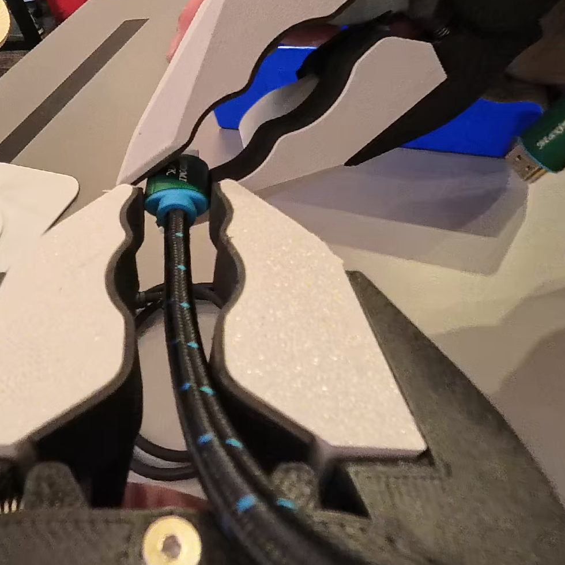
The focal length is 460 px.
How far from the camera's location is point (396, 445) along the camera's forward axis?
2.79 inches

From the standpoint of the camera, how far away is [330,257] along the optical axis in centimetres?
10.2

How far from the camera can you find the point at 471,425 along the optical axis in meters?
0.08

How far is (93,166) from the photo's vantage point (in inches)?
18.87

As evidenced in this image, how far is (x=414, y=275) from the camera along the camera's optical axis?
367 mm

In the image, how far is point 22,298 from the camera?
0.08 metres

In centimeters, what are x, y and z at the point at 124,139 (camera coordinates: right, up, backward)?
(-18.4, 16.8, -50.2)

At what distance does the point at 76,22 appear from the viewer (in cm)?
74.1

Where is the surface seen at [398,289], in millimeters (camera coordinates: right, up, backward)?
(76, -1, -361)

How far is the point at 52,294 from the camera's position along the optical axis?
0.264 ft

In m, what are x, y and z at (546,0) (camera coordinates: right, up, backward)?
(0.077, 0.086, -0.152)

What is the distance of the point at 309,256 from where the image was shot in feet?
0.33
